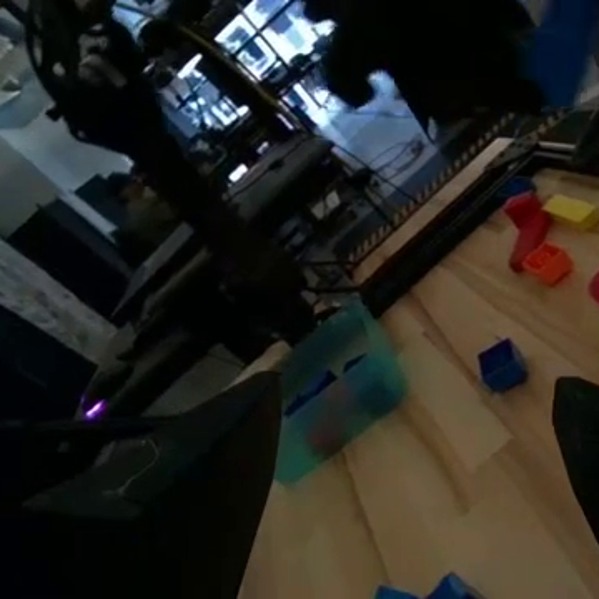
**Could you tell me whether the small blue block at 503,366 would fit into a gap 7.9 centimetres wide?
(A) No
(B) Yes**
(B)

**What's the distance from my viewpoint to the orange block at 546,263?
(A) 88.5 centimetres
(B) 49.3 centimetres**
(B)

